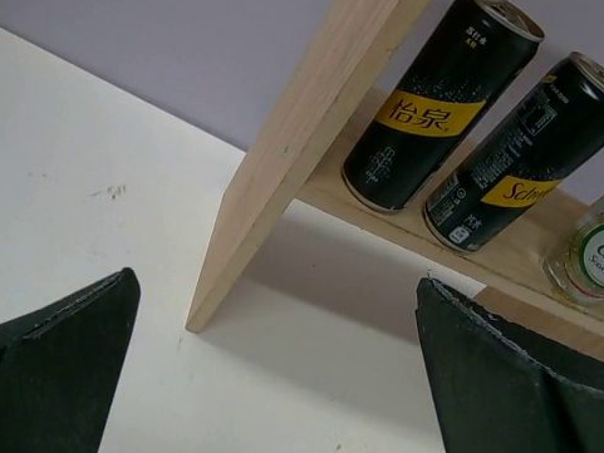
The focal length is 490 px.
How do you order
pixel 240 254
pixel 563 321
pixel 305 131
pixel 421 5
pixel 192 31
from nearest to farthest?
pixel 421 5 → pixel 305 131 → pixel 240 254 → pixel 563 321 → pixel 192 31

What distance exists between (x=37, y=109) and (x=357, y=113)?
1.195ft

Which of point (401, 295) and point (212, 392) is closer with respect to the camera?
point (212, 392)

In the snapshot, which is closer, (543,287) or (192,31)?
(543,287)

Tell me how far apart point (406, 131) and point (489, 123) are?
0.37 metres

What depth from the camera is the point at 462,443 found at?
0.11 metres

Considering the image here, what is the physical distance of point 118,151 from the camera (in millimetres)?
565

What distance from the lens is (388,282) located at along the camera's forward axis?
2.121 feet

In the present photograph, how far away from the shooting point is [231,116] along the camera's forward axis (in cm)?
65.9

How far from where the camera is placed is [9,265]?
1.371 ft

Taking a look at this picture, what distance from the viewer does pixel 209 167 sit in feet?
2.04

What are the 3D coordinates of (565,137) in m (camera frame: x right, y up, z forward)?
(0.158, 0.053, 0.294)

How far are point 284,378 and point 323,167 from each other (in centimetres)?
23.1

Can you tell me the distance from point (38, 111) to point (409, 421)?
0.53 m

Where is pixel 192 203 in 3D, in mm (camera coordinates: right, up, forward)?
(-127, 26, 569)

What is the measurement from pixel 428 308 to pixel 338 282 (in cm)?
46.7

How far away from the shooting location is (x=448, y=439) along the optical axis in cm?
11.9

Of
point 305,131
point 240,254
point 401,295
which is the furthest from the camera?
point 401,295

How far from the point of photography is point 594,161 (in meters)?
0.66

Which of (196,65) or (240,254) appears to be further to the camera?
(196,65)

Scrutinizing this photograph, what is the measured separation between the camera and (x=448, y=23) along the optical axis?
0.905ft

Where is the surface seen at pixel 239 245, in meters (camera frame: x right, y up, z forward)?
(-0.048, -0.014, 0.377)

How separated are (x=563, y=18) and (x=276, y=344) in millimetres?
470
